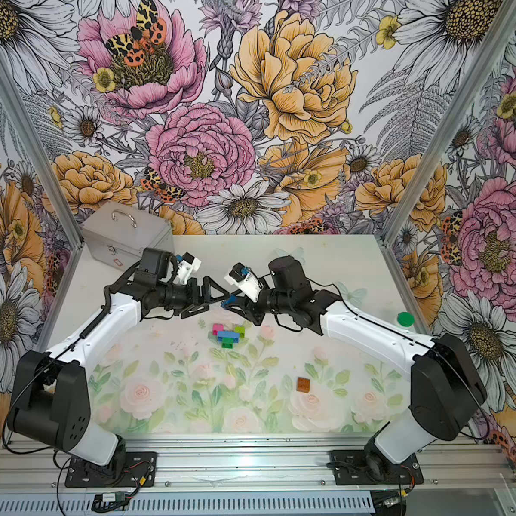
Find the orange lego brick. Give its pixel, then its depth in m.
(302, 384), 0.869 m
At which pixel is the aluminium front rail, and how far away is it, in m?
(198, 466), 0.773 m
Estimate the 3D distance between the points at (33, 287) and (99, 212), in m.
0.309
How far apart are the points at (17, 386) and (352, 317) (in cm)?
53.1
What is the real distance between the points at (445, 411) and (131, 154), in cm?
97.4
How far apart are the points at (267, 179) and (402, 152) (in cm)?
42.0
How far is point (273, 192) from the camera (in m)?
1.118
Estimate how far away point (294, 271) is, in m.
0.662
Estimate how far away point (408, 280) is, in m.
1.169
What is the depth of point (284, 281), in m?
0.680
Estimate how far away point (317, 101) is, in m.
0.894
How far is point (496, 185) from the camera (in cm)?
79.0
